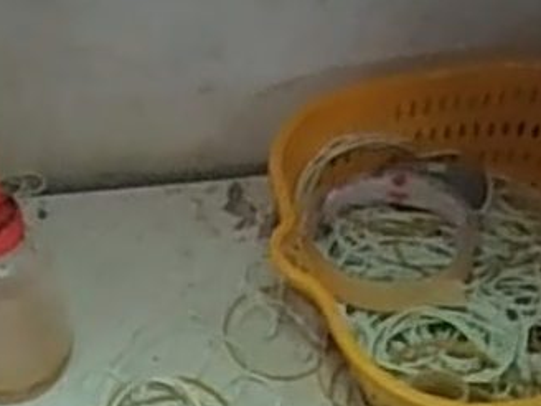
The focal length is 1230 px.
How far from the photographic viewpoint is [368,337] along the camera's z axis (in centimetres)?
57.4

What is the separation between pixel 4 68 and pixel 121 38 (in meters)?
0.061

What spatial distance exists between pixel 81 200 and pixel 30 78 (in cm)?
8.6

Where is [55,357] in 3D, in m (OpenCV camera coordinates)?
(-0.106, 0.076, 0.598)

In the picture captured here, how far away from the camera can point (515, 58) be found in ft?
2.195

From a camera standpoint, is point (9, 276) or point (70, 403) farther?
point (70, 403)

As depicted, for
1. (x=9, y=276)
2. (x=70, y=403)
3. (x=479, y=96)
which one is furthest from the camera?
(x=479, y=96)

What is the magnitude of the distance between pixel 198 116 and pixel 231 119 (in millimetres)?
20

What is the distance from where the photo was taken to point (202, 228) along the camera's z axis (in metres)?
0.675

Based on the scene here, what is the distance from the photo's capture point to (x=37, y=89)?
2.071ft

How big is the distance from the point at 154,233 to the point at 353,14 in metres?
0.159

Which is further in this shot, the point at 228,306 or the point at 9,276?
the point at 228,306

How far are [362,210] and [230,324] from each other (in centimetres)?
9.0

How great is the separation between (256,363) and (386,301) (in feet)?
0.275

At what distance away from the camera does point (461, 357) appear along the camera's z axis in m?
0.564

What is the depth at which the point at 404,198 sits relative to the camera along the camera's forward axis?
2.041ft

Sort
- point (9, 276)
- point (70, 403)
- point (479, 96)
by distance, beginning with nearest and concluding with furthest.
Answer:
point (9, 276)
point (70, 403)
point (479, 96)

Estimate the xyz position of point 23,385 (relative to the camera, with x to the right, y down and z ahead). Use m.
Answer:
(-0.119, 0.088, 0.588)

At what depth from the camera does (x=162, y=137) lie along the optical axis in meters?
0.677

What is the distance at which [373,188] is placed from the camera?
622 millimetres

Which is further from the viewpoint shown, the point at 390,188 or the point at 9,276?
the point at 390,188

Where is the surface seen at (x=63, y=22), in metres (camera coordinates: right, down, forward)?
(-0.101, -0.088, 0.601)

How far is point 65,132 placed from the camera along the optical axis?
659 millimetres
